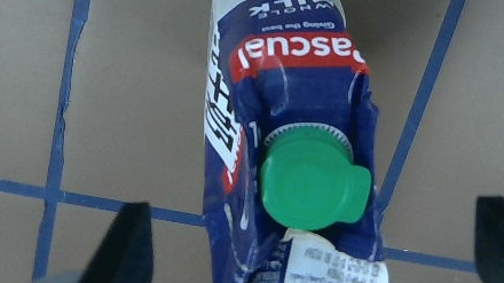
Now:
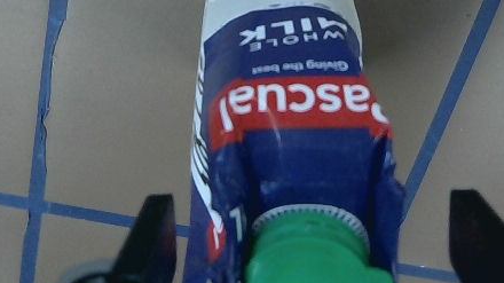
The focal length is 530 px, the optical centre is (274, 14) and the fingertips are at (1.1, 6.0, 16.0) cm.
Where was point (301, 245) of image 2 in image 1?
[303, 146]
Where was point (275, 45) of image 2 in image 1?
[278, 13]
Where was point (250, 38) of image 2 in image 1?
[257, 11]
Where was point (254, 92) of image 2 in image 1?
[264, 42]
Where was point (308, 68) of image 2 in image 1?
[305, 26]
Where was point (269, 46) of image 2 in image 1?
[273, 14]
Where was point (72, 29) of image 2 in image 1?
[92, 29]
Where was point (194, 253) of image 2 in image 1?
[211, 193]
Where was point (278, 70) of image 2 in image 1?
[282, 28]
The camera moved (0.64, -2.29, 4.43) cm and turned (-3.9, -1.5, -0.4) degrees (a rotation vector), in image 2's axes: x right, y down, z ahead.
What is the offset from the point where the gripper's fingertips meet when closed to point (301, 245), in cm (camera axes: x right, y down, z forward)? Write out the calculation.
In image 1: (303, 146)
Lens distortion: small
With the camera's turn undone = (303, 146) rotated by (3.9, 1.5, 0.4) degrees = (316, 109)
Disparity in y = 109 - 245 = -136 px
Pixels from centre = 109 - 14 = 95 px
Depth = (focal length * move down - pixels from centre * move ahead) / disparity = (530 * (-2.29) - 95 * 4.43) / (-136) = (-1213.7 - 420.85) / (-136) = -1634.55 / (-136) = 12.0 cm
Right of the camera = (x - centre x) * depth / focal length = (301 - 274) * 12.0 / 530 = 0.6 cm
Down from the camera = (y - centre y) * depth / focal length = (245 - 14) * 12.0 / 530 = 5.2 cm
Offset = (right, down, depth) - fingertips = (0.6, 5.2, 12.0) - (1.1, 6.0, 16.0) = (-0.5, -0.8, -4.0) cm
Between the fingers? maybe
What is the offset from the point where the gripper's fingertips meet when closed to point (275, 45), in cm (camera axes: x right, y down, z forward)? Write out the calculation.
In image 1: (278, 13)
Lens distortion: small
With the camera's turn undone = (278, 13) rotated by (3.9, 1.5, 0.4) degrees = (292, -23)
Disparity in y = -23 - 45 = -68 px
Pixels from centre = -23 - 14 = -37 px
Depth = (focal length * move down - pixels from centre * move ahead) / disparity = (530 * (-2.29) - (-37) * 4.43) / (-68) = (-1213.7 - (-163.91)) / (-68) = -1049.79 / (-68) = 15.4 cm
Right of the camera = (x - centre x) * depth / focal length = (275 - 274) * 15.4 / 530 = 0.0 cm
Down from the camera = (y - centre y) * depth / focal length = (45 - 14) * 15.4 / 530 = 0.9 cm
Offset = (right, down, depth) - fingertips = (0.0, 0.9, 15.4) - (1.1, 6.0, 16.0) = (-1.1, -5.1, -0.6) cm
Between the fingers? no
